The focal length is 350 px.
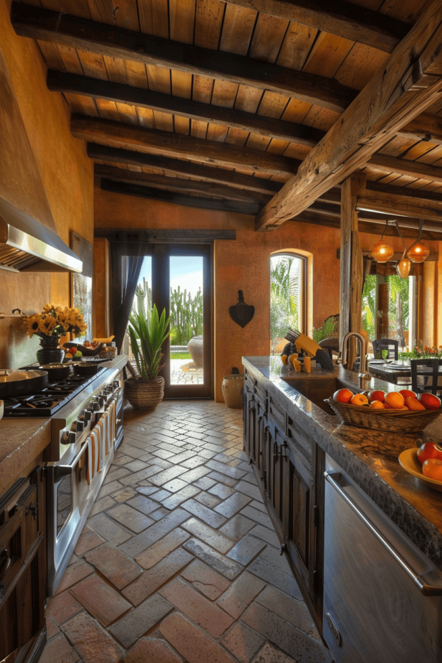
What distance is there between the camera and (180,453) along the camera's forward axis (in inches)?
138

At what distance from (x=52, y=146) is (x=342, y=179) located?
2.71 m

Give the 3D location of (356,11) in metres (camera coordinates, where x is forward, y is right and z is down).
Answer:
(1.83, 0.71, -1.67)

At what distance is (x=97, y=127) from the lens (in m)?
3.85

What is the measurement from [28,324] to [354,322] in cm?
303

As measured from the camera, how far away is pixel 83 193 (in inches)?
177

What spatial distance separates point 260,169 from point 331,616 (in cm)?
372

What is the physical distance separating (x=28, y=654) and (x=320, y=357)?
7.35 feet

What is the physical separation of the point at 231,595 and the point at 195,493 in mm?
1014

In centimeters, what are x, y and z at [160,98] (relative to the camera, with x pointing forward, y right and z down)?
(308, -54, -205)

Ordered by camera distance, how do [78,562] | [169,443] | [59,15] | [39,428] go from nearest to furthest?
[39,428] < [78,562] < [59,15] < [169,443]

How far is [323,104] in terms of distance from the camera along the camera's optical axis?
2.49 m

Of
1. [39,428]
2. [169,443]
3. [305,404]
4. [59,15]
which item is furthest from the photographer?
[169,443]

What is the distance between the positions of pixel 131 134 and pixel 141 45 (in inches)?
59.0

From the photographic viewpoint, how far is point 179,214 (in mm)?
5574

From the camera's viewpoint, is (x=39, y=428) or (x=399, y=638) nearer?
(x=399, y=638)

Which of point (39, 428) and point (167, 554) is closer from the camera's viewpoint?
point (39, 428)

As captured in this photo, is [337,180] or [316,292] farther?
[316,292]

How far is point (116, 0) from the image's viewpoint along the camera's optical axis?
7.21ft

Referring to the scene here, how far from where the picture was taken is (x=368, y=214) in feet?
18.3

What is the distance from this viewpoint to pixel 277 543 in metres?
2.14

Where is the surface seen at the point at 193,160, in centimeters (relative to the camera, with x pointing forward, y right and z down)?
(420, -33, -205)

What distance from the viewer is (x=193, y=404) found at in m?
5.50
